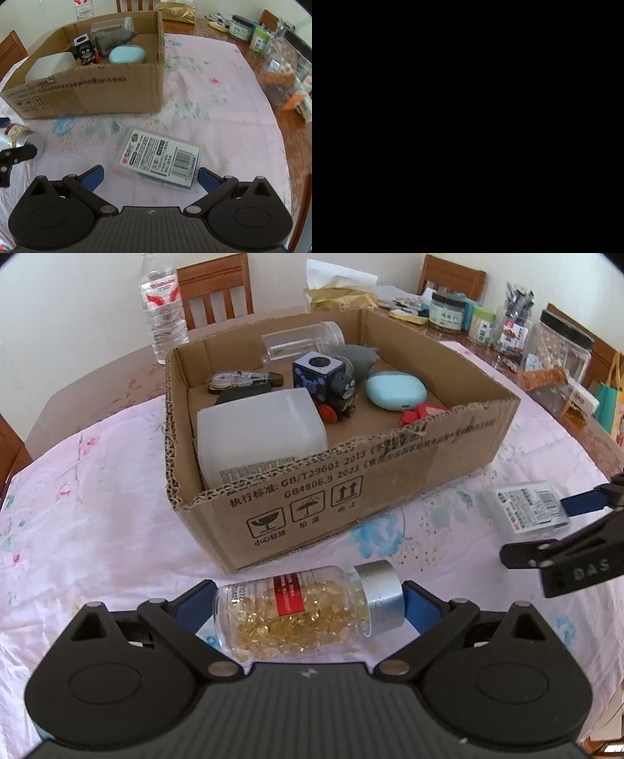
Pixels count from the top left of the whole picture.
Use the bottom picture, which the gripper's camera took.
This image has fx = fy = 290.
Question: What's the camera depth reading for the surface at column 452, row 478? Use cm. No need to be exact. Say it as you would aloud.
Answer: Twenty-one centimetres.

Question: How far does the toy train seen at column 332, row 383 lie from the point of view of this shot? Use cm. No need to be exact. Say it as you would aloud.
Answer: Twenty-one centimetres.

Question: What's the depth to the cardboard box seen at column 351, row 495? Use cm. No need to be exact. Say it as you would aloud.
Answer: Seventeen centimetres.

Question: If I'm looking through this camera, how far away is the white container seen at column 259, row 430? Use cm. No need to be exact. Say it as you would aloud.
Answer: Eighteen centimetres.

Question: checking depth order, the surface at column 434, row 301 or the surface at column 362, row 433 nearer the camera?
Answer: The surface at column 362, row 433.

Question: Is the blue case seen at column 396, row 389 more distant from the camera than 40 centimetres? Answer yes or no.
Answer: No.

